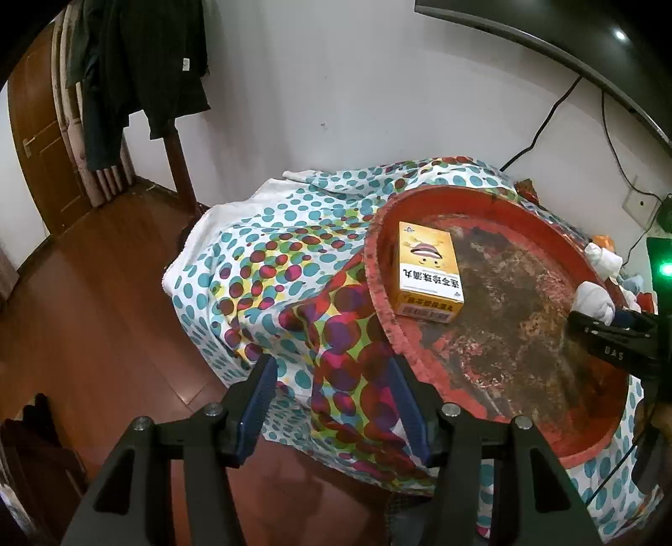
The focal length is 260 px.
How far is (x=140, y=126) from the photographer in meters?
1.15

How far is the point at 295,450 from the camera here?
66.5 centimetres

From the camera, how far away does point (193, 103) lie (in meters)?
0.51

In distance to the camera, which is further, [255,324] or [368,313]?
[255,324]

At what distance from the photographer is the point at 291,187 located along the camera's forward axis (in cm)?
59.6

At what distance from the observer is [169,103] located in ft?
1.37

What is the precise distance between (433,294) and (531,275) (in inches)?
7.05

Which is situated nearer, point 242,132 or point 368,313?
point 368,313

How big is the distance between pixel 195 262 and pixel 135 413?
0.70m

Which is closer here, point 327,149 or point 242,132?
point 327,149

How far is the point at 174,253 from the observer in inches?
44.05

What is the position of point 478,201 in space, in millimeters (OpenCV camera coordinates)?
(194, -117, 288)

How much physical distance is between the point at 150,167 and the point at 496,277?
7.051ft

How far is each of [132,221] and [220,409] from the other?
1874 mm

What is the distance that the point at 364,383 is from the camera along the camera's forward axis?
0.17 m

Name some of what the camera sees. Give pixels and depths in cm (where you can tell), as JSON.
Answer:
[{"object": "wooden floor", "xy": [84, 315]}, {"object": "yellow box", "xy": [429, 273], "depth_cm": 18.5}]

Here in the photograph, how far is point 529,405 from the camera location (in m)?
0.14

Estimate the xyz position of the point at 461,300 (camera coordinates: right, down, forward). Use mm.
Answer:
(94, 8, 171)
